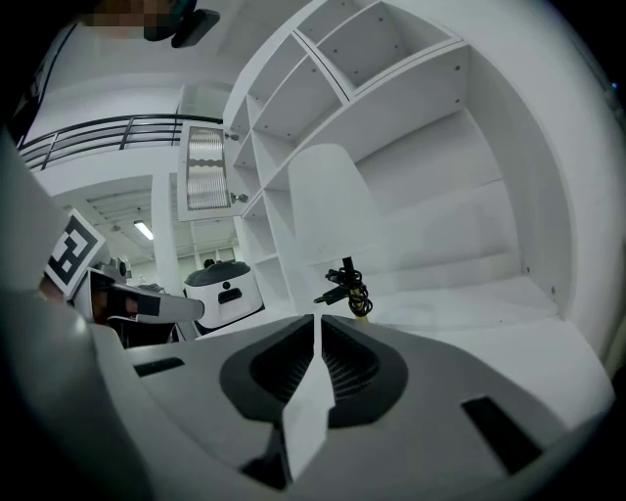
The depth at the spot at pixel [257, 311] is 43 in.
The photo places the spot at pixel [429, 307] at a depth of 13 in.
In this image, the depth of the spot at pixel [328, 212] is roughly 7 in.
